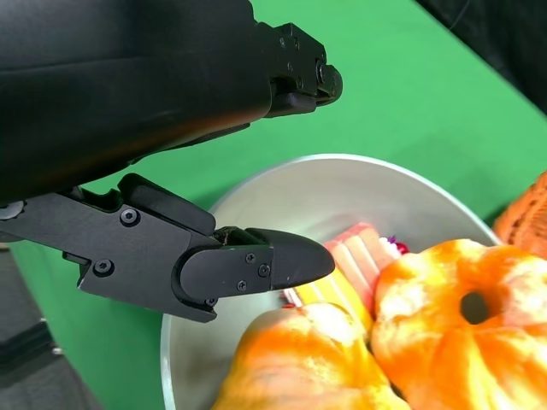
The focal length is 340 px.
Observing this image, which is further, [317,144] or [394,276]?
[317,144]

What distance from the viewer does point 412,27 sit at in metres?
0.490

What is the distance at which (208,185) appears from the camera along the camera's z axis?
284 mm

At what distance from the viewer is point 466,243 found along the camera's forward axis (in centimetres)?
20.8

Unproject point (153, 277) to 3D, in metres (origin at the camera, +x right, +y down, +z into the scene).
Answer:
(-0.039, 0.022, 0.104)

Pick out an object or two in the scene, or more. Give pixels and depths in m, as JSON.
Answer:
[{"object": "cake", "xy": [359, 257], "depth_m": 0.234}, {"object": "bowl", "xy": [343, 187], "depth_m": 0.238}]

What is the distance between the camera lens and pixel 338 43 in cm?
42.2

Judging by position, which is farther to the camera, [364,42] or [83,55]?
[364,42]

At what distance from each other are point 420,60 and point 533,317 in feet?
1.269

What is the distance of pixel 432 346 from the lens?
18.0 cm

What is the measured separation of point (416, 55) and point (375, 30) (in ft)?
0.216

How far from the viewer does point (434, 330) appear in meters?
0.187

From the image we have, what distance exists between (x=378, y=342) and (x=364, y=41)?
38.7 cm

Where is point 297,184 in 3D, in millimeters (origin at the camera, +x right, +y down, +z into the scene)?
(12, -14, 222)

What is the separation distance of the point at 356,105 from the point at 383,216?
0.171 meters

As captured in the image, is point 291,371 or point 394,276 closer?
point 291,371

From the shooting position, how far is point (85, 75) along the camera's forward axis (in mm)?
67

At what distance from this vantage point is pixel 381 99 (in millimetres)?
389
